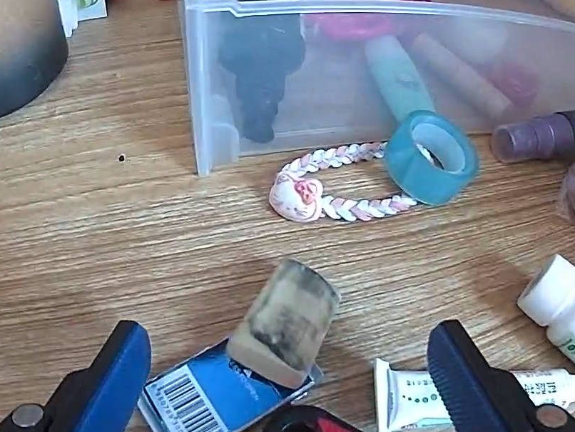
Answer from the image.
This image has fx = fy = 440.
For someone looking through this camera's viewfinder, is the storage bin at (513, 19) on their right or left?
right
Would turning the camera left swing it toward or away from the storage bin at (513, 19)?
away from
